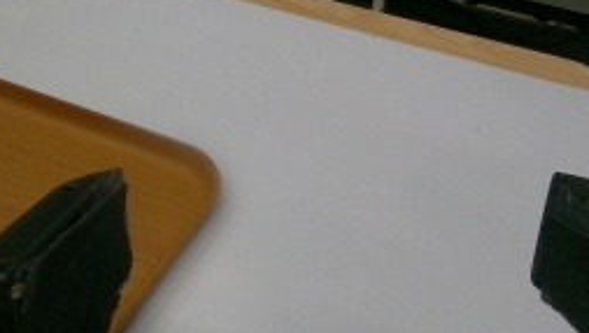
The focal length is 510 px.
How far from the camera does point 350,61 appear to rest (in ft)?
1.346

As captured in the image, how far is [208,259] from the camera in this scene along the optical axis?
0.244 m

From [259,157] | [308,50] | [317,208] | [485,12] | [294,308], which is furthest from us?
[485,12]

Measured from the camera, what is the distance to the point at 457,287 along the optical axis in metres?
0.247

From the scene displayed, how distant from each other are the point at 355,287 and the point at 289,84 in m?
0.180

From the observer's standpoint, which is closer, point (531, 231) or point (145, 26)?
point (531, 231)

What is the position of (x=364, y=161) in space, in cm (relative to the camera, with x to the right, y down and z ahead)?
(4.3, -0.3, 31.4)

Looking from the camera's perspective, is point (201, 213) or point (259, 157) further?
point (259, 157)

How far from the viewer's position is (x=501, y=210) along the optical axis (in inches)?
11.56

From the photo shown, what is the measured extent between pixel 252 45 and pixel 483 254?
0.246 m

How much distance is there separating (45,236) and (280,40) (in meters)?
0.376

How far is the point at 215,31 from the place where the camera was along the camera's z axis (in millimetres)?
426

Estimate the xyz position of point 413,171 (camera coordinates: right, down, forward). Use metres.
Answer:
(0.072, 0.003, 0.312)

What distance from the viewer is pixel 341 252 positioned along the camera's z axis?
256mm

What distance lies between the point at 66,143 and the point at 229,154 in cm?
9.5

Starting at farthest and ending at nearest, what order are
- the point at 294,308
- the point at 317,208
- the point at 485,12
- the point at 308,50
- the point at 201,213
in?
the point at 485,12
the point at 308,50
the point at 317,208
the point at 201,213
the point at 294,308

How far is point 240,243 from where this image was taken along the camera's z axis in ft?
0.832

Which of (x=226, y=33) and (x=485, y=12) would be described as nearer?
(x=226, y=33)

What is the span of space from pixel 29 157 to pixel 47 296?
247 mm

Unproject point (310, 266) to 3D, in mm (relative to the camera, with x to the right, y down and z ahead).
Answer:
(8, 49, 247)

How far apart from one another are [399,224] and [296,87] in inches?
5.57

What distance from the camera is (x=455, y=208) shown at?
0.291 meters

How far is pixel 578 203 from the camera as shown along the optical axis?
8.4 centimetres
